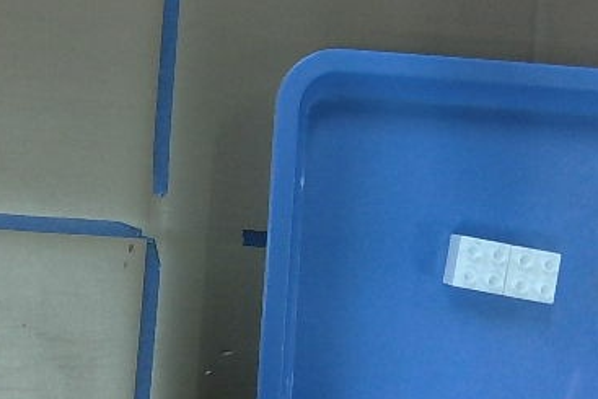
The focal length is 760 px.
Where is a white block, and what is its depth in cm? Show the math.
Position in the image: (484, 266)
Edge pixels: (448, 259), (555, 279)
Size in pixels = √((555 - 448)² + (279 - 259)²) = 109 px
Real size ≈ 6.9 cm
Distance from the camera = focal length × real size / size in pixels = 760 × 6.9 / 109 = 48.1 cm
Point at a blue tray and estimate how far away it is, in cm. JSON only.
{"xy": [401, 377], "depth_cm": 48.7}
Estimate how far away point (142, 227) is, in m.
0.482
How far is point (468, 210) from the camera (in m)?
0.490
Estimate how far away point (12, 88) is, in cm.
48.0
